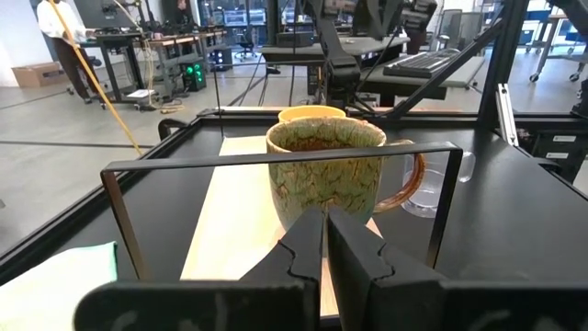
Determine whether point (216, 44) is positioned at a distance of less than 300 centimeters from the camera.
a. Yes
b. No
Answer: b
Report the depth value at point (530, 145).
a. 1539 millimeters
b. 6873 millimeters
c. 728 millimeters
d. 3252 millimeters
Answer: c
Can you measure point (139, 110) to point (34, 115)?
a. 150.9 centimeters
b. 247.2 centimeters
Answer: a
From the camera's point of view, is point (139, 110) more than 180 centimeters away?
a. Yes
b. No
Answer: a
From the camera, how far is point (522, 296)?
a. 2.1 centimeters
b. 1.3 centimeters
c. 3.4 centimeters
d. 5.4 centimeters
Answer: c
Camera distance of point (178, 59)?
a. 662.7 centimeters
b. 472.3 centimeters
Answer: b
